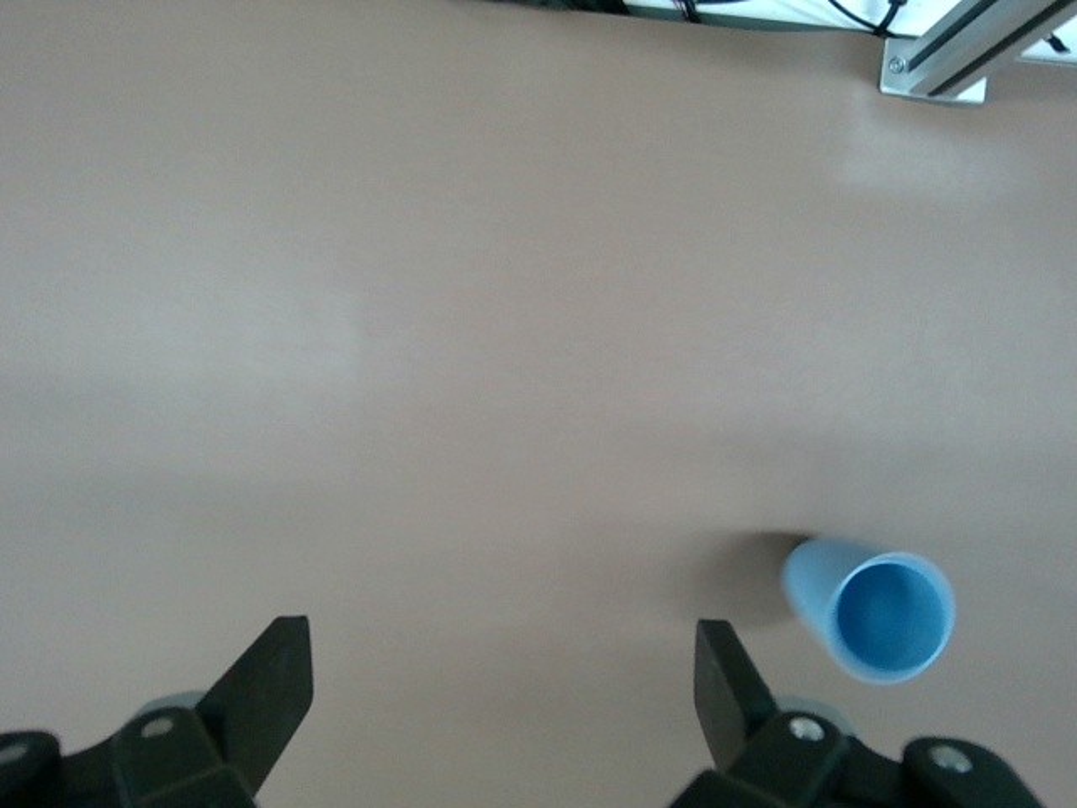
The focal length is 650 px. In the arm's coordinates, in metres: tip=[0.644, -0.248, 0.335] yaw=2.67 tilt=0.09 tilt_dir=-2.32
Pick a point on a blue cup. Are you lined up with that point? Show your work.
Blue cup: at (880, 606)
Spot straight below the gripper: (520, 494)
Gap right in the picture ≈ 0.243 m
Gap up in the picture ≈ -0.075 m
Picture right, in the arm's axes = (cos(yaw), sin(yaw)) = (cos(2.67), sin(2.67)) = (-0.891, 0.454)
Picture up, in the arm's axes = (-sin(yaw), cos(yaw)) = (-0.454, -0.891)
Move = gap right * picture right + gap up * picture up = 0.243 * (-0.891, 0.454) + (-0.075) * (-0.454, -0.891) = (-0.182, 0.177) m
Target = tip + move = (0.644, -0.248) + (-0.182, 0.177) = (0.462, -0.071) m
Distance to move = sqrt((-0.182)^2 + 0.177^2) = 0.254 m
Lined up (within 0.02 m)? 0.254 >= 0.02, so no
